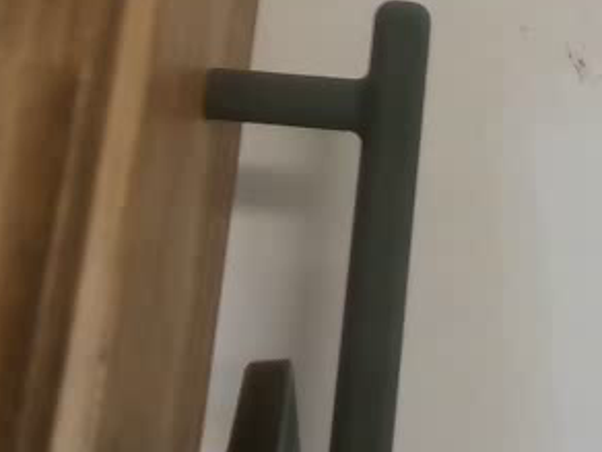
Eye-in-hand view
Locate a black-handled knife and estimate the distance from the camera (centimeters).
No black-handled knife in view, so I can't say.

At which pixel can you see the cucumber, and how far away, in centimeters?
The camera can't see the cucumber from here.

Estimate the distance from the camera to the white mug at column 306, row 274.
This image doesn't seem to have a white mug in it.

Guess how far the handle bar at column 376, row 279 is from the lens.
30.3 cm

